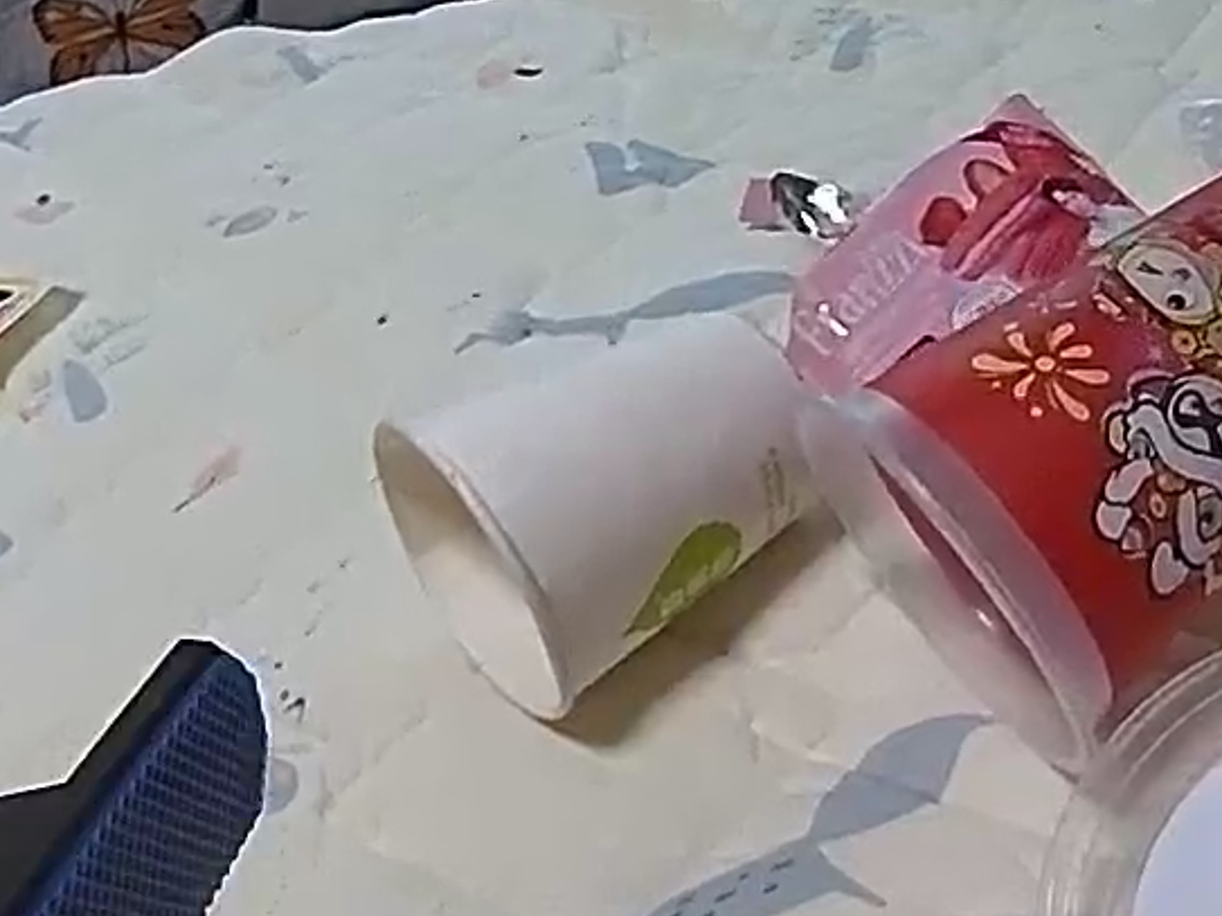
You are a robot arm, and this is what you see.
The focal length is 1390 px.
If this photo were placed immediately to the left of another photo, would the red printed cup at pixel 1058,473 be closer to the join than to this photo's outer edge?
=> yes
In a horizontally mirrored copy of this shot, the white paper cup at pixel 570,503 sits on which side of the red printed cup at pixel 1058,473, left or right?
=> right
